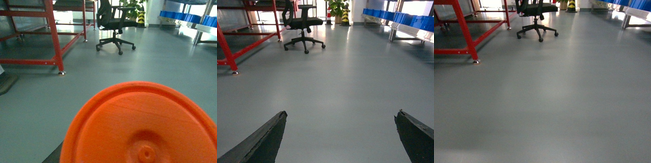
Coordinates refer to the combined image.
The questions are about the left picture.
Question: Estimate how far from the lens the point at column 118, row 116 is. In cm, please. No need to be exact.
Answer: 8 cm

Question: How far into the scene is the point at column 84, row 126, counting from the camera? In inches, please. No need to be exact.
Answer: 3 in

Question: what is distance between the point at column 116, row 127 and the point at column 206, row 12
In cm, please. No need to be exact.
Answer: 308 cm

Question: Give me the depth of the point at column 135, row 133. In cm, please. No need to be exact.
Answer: 8 cm

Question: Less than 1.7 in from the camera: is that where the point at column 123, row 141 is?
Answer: No

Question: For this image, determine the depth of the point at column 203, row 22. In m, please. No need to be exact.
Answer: 2.26 m

